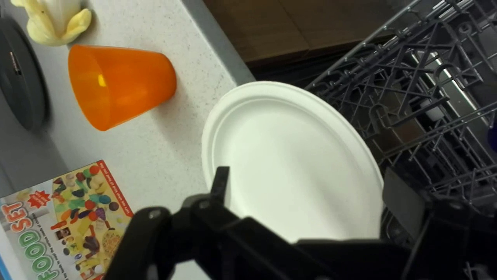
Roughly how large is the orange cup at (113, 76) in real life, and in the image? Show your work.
Actual size ≈ 9.7 cm
Edge pixels: (75, 94), (164, 55)
Size in the image = √((164 - 75)² + (94 - 55)²) = 97 px
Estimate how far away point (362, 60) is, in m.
0.34
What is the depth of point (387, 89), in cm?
31.9
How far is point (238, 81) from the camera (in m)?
0.26
